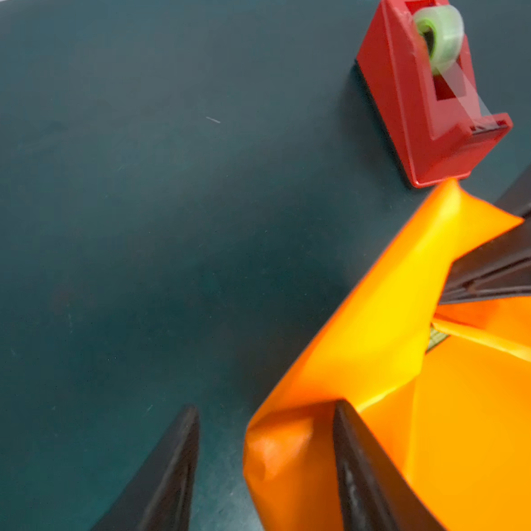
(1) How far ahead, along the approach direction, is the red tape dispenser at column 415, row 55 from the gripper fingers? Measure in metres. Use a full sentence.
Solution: The forward distance from the fingertips along the gripper's pointing direction to the red tape dispenser at column 415, row 55 is 0.221 m.
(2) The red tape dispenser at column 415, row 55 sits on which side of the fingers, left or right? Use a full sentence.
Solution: For alignment with the red tape dispenser at column 415, row 55, the direction of travel is right.
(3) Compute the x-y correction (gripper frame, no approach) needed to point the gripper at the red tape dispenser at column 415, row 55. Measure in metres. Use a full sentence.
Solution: In the tool frame, pointing the fingers straight at the red tape dispenser at column 415, row 55 calls for a shift of 0.127 m to the right and 0.111 m up.
